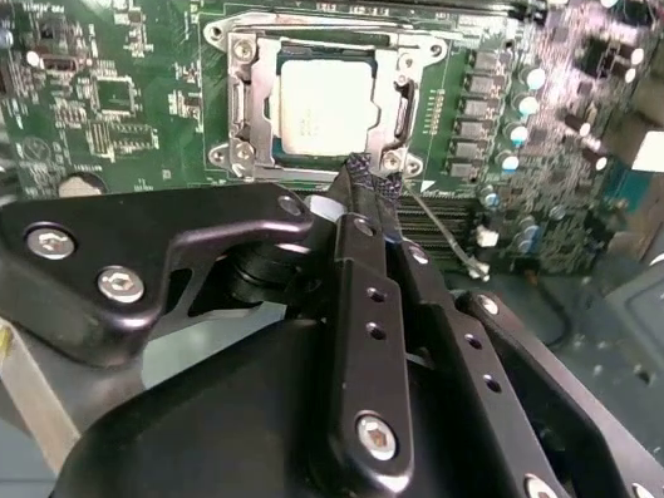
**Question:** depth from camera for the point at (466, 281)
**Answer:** The range from the camera to the point at (466, 281) is 0.279 m.

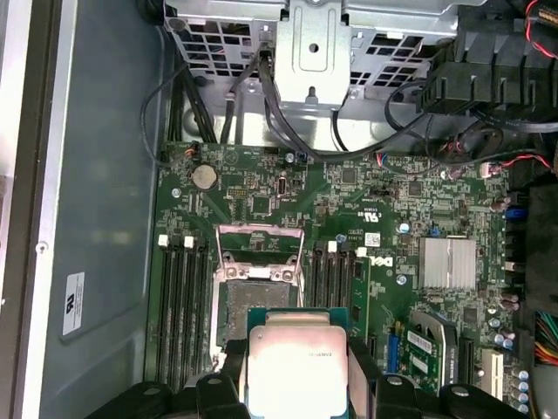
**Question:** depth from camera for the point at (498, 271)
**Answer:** The range from the camera to the point at (498, 271) is 0.297 m.

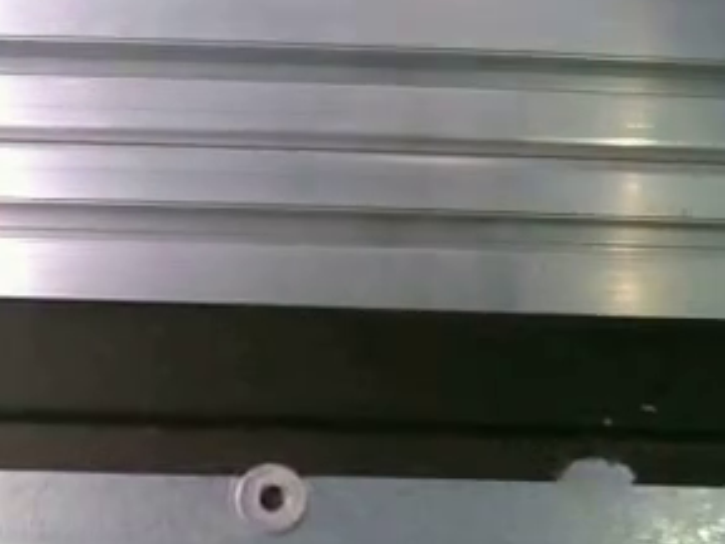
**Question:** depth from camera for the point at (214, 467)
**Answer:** The range from the camera to the point at (214, 467) is 0.068 m.

